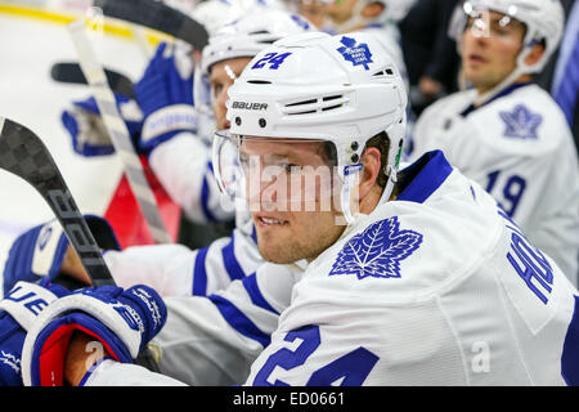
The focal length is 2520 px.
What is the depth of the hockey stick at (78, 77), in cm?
432.8
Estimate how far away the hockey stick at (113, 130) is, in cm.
404.1
